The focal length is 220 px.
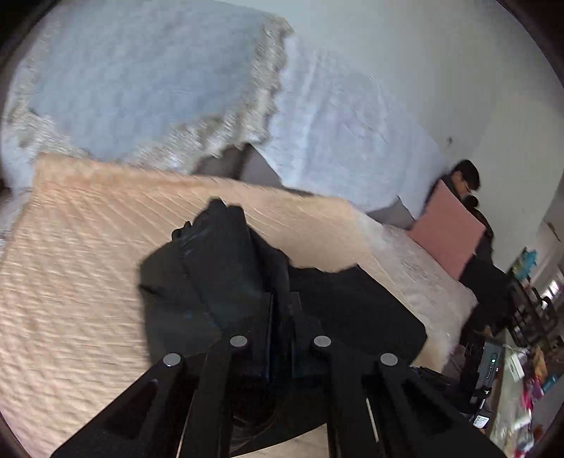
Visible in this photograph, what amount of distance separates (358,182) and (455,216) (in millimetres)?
680

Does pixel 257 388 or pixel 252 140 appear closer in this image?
pixel 257 388

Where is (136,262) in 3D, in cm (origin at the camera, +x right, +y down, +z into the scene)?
(-20.4, 3.2, 26.1)

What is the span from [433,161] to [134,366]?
4.286ft

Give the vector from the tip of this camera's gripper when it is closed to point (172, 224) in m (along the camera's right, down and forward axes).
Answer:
(-0.188, -0.062, 0.218)

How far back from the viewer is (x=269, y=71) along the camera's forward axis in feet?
1.251

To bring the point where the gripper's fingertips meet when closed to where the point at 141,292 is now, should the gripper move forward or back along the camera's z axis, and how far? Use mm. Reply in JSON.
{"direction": "forward", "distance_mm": 92}

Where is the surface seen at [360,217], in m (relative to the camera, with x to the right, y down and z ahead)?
(0.239, -0.066, 0.600)

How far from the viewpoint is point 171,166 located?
37.8 centimetres

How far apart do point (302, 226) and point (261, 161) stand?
19.3cm

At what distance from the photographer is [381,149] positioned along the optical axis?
63.6 centimetres

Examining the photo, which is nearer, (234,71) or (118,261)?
(118,261)

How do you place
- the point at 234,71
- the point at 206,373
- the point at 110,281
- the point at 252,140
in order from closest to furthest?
the point at 206,373 → the point at 110,281 → the point at 234,71 → the point at 252,140

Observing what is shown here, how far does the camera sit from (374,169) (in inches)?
25.86

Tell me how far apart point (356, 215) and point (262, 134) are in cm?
34.8

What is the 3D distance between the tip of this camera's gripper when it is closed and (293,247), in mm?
324

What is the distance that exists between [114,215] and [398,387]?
41.7 cm

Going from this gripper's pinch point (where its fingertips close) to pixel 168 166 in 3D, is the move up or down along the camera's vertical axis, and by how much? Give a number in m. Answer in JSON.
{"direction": "up", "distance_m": 0.182}

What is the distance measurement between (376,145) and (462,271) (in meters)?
0.806

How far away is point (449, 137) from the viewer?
87.8 cm

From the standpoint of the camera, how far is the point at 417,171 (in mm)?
806

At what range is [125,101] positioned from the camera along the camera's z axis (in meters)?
0.262

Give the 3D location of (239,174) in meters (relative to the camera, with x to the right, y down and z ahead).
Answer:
(-0.101, -0.167, 0.530)

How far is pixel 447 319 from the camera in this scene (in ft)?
1.649

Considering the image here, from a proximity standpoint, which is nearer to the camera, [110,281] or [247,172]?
[110,281]

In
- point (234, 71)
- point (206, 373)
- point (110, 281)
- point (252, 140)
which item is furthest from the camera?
point (252, 140)

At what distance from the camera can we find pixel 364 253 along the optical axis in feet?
1.809
